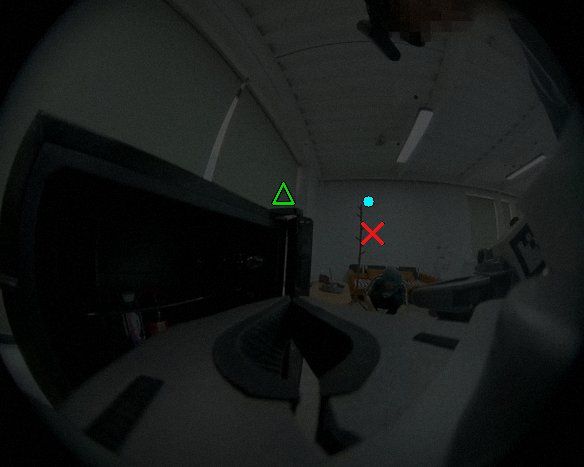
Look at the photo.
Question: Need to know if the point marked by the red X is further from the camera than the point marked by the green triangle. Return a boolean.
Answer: True

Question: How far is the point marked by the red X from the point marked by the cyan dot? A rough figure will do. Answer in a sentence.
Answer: I'd say 0.8 m.

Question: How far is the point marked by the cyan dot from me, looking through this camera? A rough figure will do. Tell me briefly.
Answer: Around 3.1 m.

